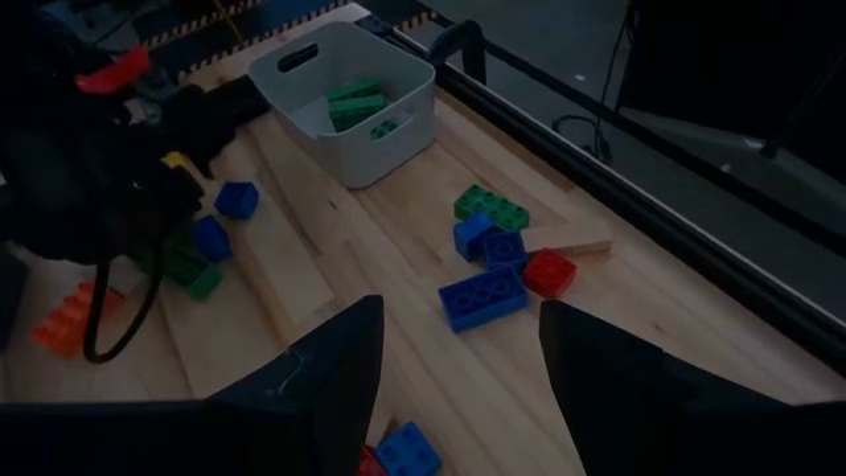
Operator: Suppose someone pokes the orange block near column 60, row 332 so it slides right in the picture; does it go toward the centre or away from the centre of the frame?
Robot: Toward the centre.
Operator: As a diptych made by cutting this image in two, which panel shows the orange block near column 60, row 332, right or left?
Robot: Left.
